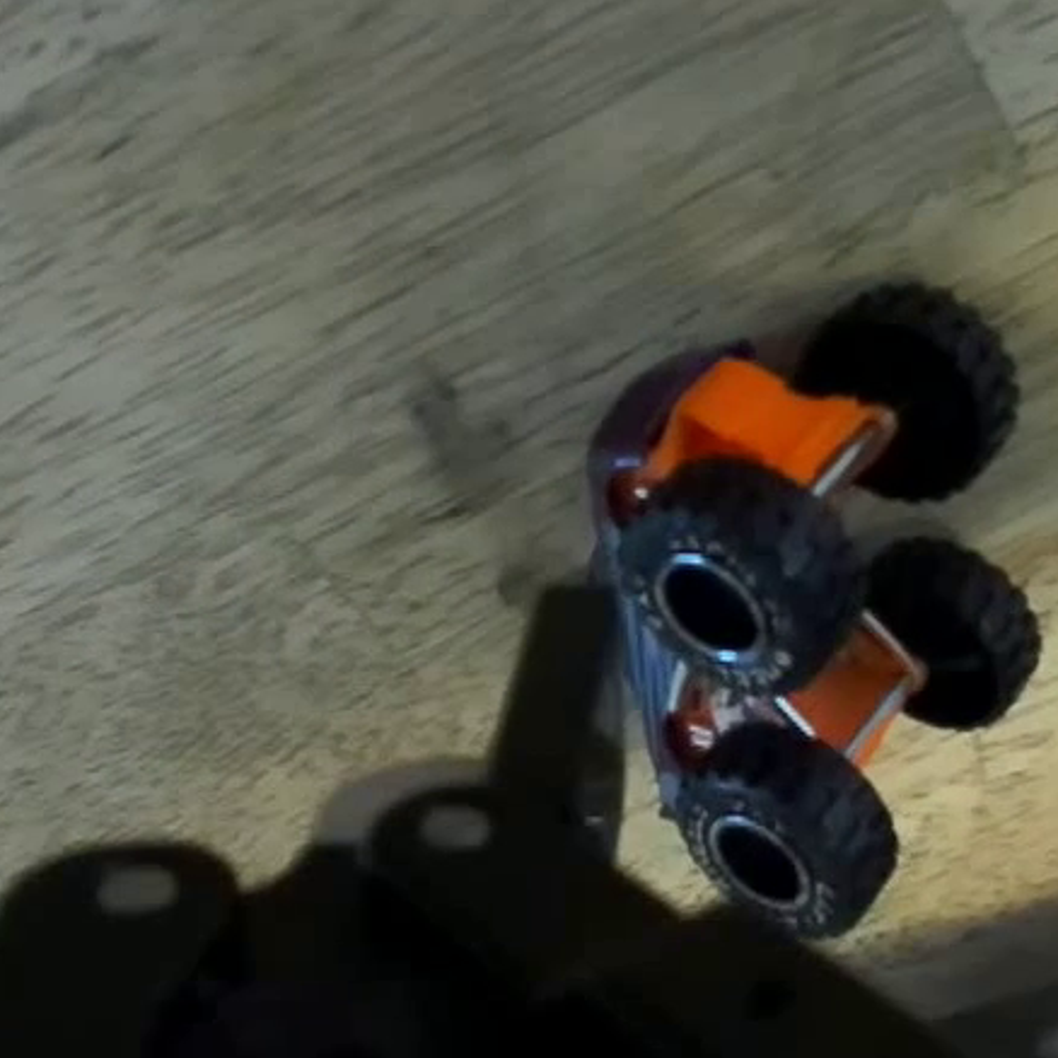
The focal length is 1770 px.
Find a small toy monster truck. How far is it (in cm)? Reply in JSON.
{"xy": [795, 641], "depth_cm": 19.7}
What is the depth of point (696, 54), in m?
0.208
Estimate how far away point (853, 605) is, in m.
0.201
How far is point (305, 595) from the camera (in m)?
0.251
